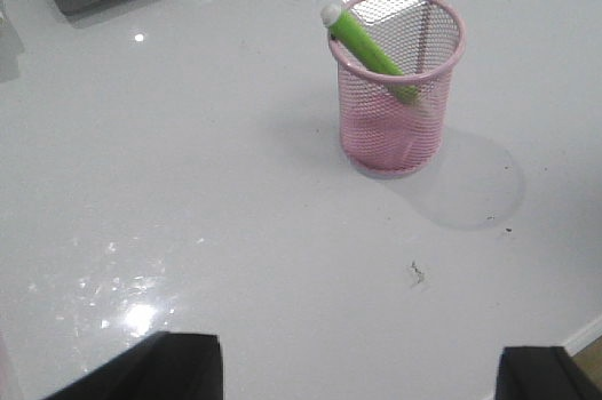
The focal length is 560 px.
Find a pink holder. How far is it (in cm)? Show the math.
Position in the image: (390, 134)
Edges: (339, 88), (449, 88)
Size in pixels = 449 - 339 = 110 px
Physical size ≈ 7.3 cm
Depth = focal length · physical size / size in pixels = 560 · 7.3 / 110 = 37.2 cm
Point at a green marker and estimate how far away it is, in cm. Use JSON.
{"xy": [339, 20], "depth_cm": 34.6}
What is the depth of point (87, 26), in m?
0.508
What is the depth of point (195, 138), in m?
0.445
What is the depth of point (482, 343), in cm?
36.3
